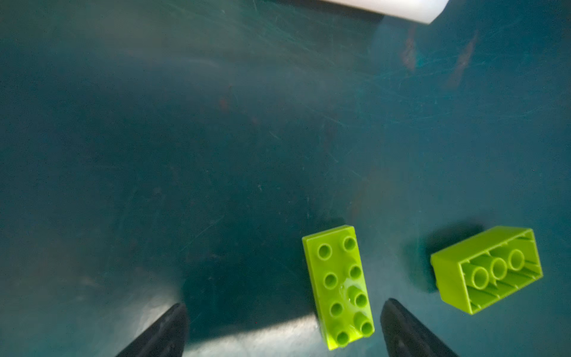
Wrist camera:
What width must the gripper clear to close on the green brick at pixel x=330, y=247? (in inches) Number only. 1.2
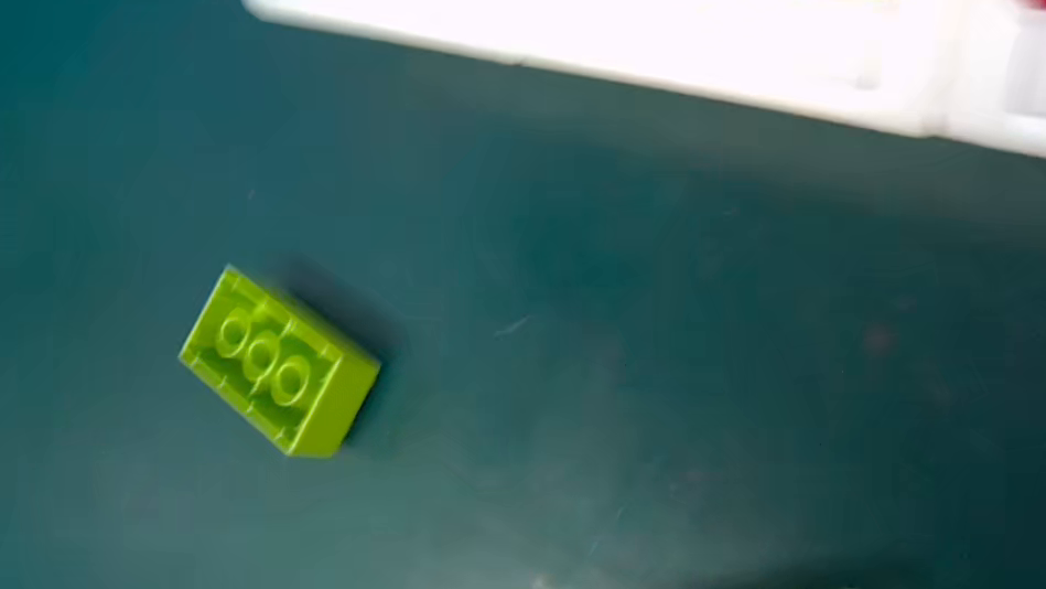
What width must the gripper clear to close on the green lego at pixel x=290, y=373? (in inches) Number only. 1.6
